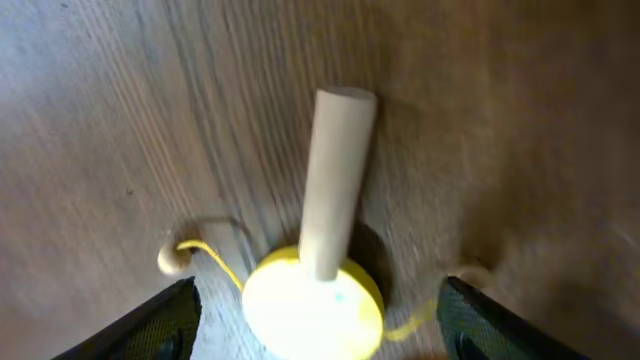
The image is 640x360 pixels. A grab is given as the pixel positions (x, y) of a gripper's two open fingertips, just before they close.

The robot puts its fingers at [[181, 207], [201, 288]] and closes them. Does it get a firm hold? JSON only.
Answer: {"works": true}

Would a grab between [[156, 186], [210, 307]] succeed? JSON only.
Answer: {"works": true}

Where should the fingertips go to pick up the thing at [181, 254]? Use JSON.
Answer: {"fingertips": [[176, 211], [204, 285]]}

